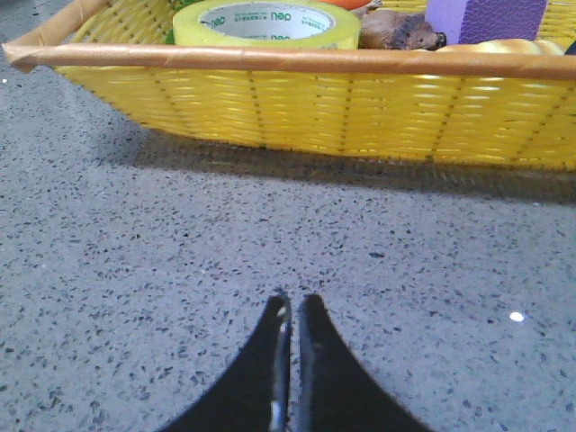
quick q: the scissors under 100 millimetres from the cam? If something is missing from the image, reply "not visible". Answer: not visible
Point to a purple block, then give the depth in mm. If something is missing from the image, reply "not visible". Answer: <486, 17>, 307 millimetres
